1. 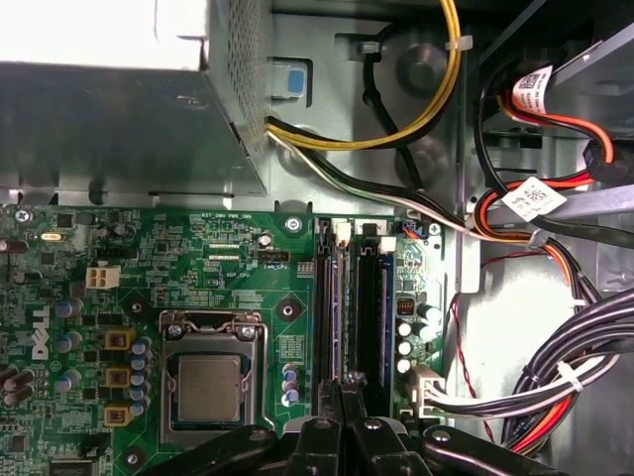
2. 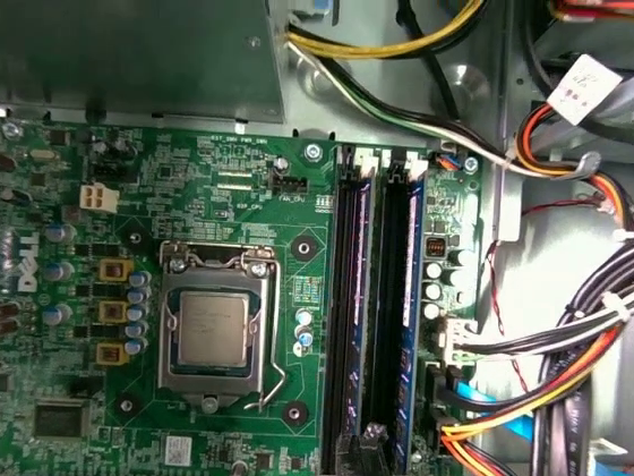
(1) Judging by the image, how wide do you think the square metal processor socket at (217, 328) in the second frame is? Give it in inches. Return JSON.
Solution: {"result_in": 1.2}
